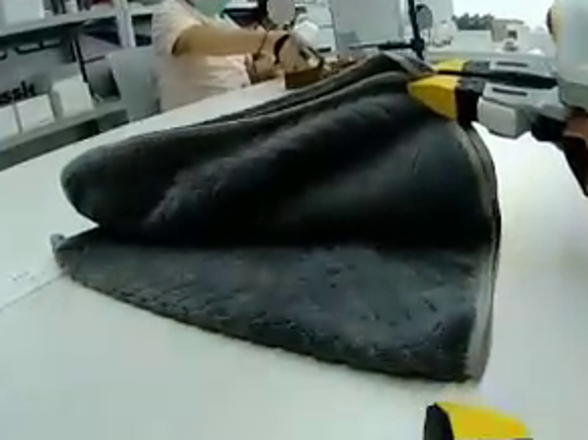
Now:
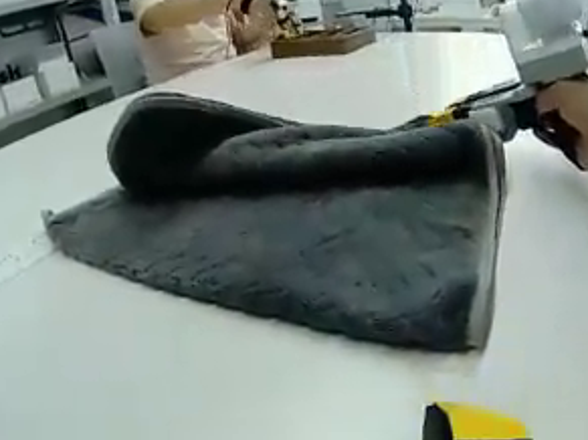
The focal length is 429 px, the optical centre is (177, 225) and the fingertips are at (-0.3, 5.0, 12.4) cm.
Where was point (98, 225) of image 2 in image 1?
[107, 251]
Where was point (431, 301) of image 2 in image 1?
[432, 333]
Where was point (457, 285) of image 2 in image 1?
[457, 318]
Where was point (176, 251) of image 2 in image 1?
[184, 280]
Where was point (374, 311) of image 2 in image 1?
[377, 341]
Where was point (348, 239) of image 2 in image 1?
[353, 274]
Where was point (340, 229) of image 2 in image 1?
[345, 264]
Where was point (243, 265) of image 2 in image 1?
[250, 296]
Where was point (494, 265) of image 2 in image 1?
[491, 298]
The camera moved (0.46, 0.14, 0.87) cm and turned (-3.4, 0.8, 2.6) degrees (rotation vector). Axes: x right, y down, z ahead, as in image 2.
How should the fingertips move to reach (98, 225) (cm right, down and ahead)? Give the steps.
Match in image 1: (107, 251)
Lens distortion: small
Without the rotation = (107, 251) rotated by (3.4, -0.8, -2.6) degrees = (102, 229)
Shift in x = 102 - 98 = 4 px, too small to triangulate
Estimated depth ~ 36.0 cm
Right of the camera = (x - centre x) * depth / focal length = (98 - 177) * 36.0 / 429 = -6.6 cm
Down from the camera = (y - centre y) * depth / focal length = (225 - 225) * 36.0 / 429 = 0.0 cm
From the fingertips = (right, down, depth) - fingertips = (-6.6, 0.0, 36.0) - (-0.3, 5.0, 12.4) = (-6.3, -5.0, 23.6) cm
Is that point where the fingertips would close? no
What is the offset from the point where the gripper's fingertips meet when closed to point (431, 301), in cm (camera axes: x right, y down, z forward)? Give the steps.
Match in image 1: (432, 333)
Lens distortion: too large to triangulate
Estimated depth ~ 18.0 cm
Right of the camera ~ 12.4 cm
Down from the camera ~ 3.7 cm
From the fingertips = (right, down, depth) - fingertips = (12.4, 3.7, 18.0) - (-0.3, 5.0, 12.4) = (12.7, -1.3, 5.6) cm
Is that point where the fingertips would close? no
